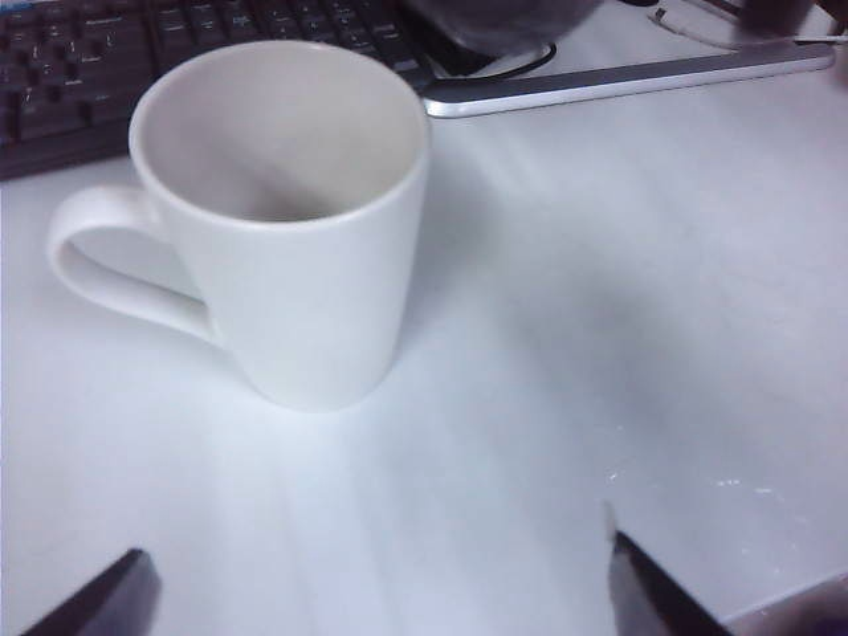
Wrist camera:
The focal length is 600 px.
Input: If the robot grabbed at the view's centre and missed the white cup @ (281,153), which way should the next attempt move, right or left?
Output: Left.
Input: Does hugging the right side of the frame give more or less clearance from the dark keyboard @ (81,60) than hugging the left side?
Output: More.
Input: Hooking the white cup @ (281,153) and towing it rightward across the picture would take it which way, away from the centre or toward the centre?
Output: Toward the centre.
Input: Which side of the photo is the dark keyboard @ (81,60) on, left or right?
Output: Left.
